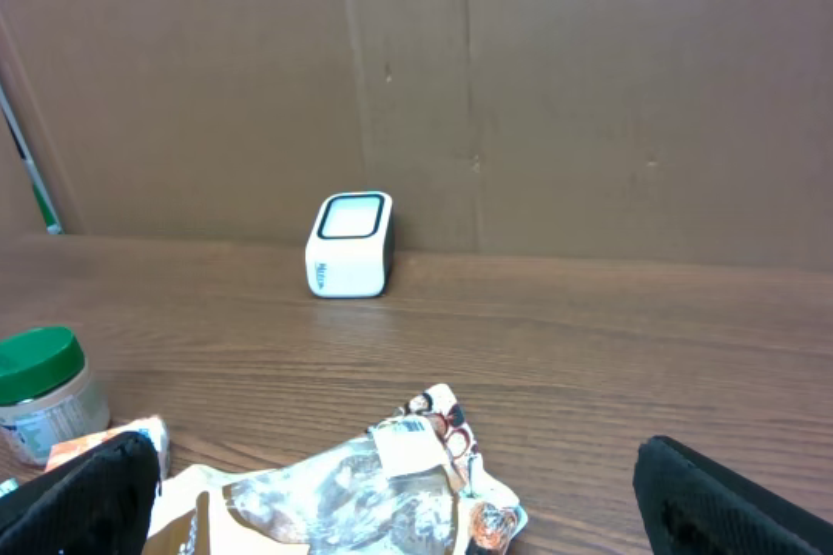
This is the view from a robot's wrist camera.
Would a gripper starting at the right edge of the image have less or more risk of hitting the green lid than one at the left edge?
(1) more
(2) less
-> (2) less
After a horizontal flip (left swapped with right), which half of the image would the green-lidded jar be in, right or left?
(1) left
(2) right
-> (2) right
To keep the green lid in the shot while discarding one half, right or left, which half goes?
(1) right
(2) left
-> (1) right
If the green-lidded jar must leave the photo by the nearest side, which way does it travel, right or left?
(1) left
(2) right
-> (1) left
